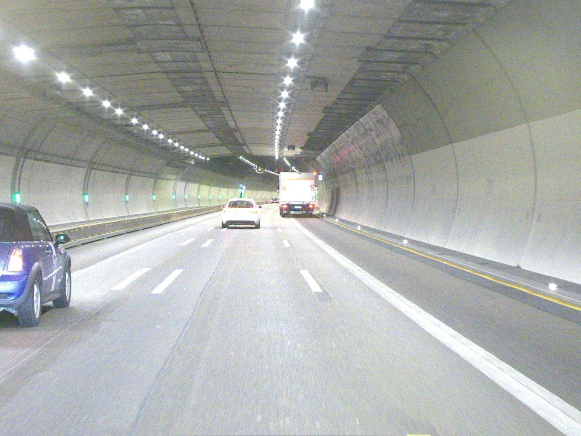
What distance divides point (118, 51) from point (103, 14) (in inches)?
234

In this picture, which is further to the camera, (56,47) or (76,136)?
(76,136)

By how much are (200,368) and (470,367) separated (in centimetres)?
245

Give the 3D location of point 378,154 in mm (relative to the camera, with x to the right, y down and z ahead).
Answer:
(4374, -3161, 62204)

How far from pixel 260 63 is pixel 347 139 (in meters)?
39.0

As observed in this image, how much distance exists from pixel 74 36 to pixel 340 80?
1281 centimetres

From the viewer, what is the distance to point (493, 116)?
29.6 metres

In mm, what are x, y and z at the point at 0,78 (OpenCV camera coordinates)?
(-8359, -3984, 35732)

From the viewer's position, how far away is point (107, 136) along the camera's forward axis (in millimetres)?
67743

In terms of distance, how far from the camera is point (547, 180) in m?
25.3

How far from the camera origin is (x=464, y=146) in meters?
35.2

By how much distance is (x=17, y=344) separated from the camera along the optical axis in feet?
41.3

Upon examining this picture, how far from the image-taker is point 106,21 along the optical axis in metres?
26.8

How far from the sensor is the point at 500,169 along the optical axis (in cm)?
3018

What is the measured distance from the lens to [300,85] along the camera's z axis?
41.9 m

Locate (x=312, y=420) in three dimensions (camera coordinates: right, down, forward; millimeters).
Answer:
(151, 1370, 8504)

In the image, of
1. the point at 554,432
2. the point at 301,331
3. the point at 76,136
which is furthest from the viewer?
the point at 76,136

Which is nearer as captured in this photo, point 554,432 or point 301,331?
point 554,432

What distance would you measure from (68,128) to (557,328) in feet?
144

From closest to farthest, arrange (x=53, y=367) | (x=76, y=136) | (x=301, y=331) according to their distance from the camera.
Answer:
(x=53, y=367) → (x=301, y=331) → (x=76, y=136)

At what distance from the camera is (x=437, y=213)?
41062mm

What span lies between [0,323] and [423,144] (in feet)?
103

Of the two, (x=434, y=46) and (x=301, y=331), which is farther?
(x=434, y=46)
